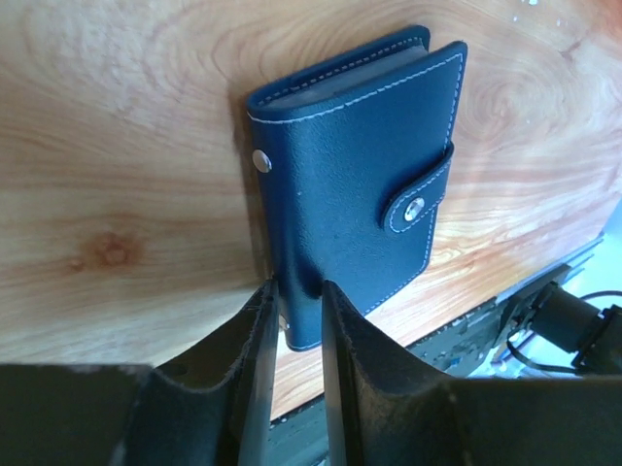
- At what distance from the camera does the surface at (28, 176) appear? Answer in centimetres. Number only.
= 8.3
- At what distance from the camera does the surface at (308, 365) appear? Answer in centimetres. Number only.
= 20.6
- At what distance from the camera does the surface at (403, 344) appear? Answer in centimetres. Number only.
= 28.8
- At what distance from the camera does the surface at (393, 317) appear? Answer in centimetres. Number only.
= 25.2
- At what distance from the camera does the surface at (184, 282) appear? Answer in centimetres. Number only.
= 12.5
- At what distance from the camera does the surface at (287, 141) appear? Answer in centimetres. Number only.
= 10.6
